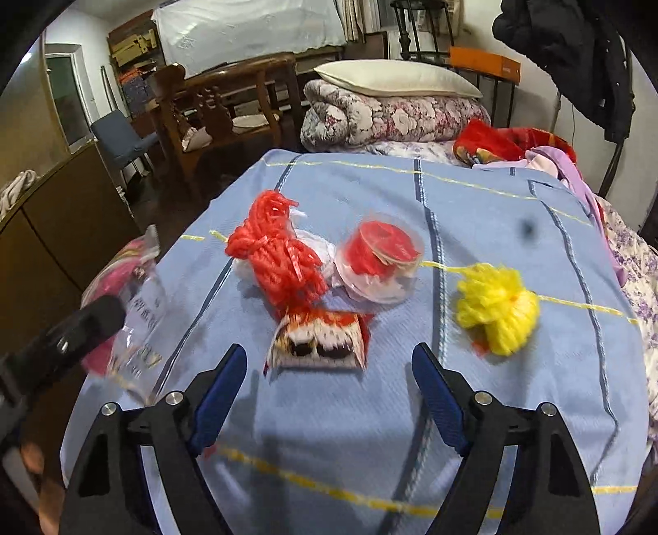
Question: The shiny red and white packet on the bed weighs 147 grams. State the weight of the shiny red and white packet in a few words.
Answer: 147 grams

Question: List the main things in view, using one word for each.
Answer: Sheet, yarn, packet, container, bag, pillow, blankets, chairs, jacket, gripper

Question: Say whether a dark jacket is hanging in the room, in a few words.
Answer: Yes, a dark jacket is hanging.

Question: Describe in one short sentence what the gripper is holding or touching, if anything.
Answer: The gripper's open jaws are not holding anything.

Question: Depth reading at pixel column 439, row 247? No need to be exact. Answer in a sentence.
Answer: The distance between the lens and pixel column 439, row 247 is 7 in.

